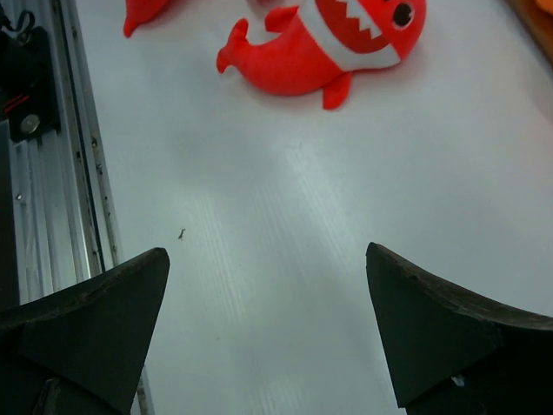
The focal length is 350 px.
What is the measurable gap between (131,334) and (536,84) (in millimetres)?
415

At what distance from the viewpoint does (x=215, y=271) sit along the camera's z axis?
346 mm

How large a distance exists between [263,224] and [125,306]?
248mm

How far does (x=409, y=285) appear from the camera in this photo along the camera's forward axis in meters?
0.100

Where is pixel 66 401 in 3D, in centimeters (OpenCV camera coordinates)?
(-4.8, 4.5, 7.8)

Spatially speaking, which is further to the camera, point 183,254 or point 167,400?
point 183,254

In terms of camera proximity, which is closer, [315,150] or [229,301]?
[229,301]

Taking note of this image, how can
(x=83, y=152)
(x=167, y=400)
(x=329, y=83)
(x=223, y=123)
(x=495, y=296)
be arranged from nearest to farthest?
(x=495, y=296)
(x=167, y=400)
(x=329, y=83)
(x=223, y=123)
(x=83, y=152)

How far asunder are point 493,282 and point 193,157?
325mm

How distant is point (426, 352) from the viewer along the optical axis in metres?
0.089

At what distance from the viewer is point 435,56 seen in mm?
374

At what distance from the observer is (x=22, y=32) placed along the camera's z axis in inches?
21.18

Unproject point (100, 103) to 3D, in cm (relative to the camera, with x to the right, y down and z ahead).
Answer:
(-23.6, -13.9, 45.9)

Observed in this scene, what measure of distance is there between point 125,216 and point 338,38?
0.296 meters

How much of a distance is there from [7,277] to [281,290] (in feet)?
1.072

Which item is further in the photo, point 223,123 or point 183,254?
point 223,123

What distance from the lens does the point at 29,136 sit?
0.460 meters

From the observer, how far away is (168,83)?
445 millimetres

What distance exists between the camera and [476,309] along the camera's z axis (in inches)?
3.05

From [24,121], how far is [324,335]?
48.0cm

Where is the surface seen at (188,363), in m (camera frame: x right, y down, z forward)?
(-0.083, 0.146, 0.321)

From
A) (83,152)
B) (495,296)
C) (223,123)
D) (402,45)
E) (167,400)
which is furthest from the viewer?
(83,152)

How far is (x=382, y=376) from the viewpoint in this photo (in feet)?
0.928
